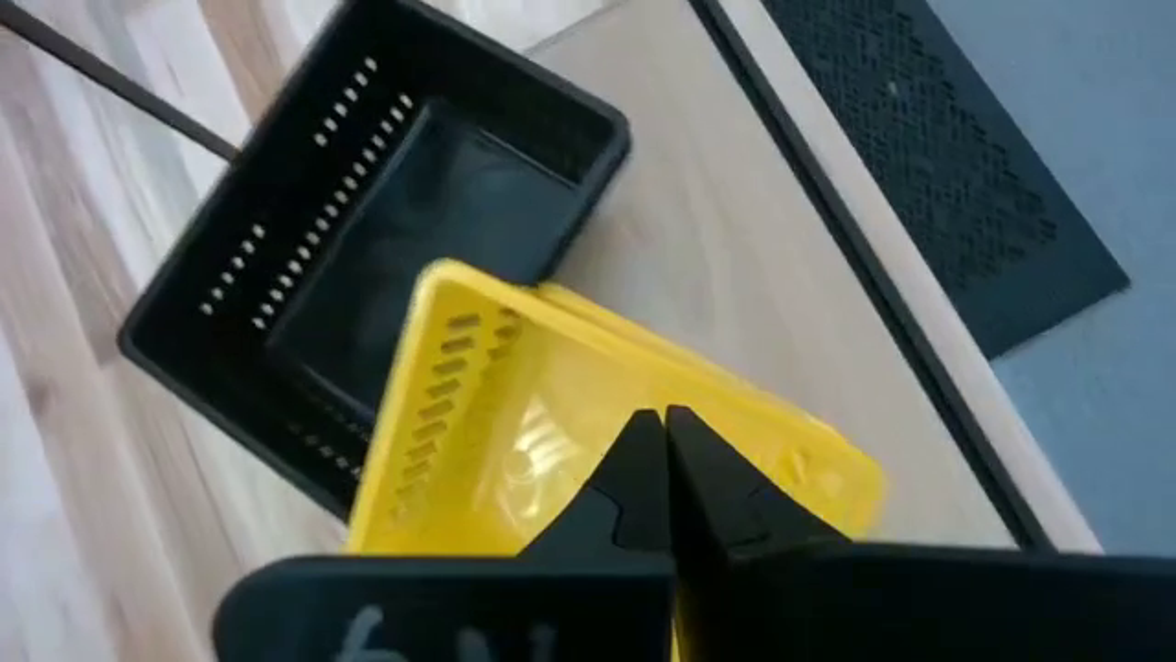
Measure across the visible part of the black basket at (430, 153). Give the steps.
Physical size ~ 15.8 cm
Edges: (237, 441), (508, 49)
Size in the image = sqrt((508 - 237)**2 + (441 - 49)**2) = 477 px
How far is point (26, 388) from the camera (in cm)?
32.3
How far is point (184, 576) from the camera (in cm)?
30.2
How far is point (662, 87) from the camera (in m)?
0.261
